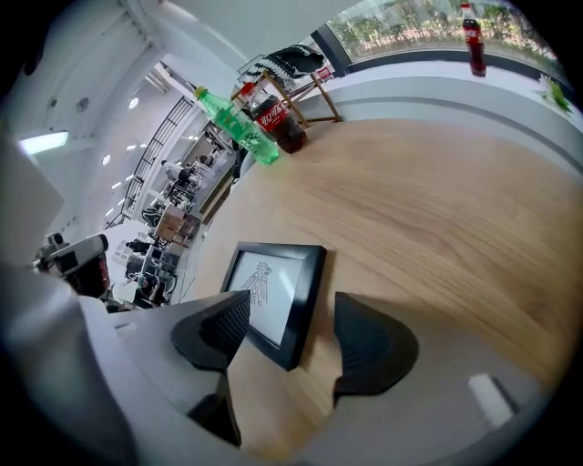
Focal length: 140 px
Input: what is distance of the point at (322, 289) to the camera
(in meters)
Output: 0.116 metres
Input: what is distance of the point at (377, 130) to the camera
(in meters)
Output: 0.151 metres
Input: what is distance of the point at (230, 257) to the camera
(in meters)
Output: 0.253 metres
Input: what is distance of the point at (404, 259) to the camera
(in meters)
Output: 0.085 metres
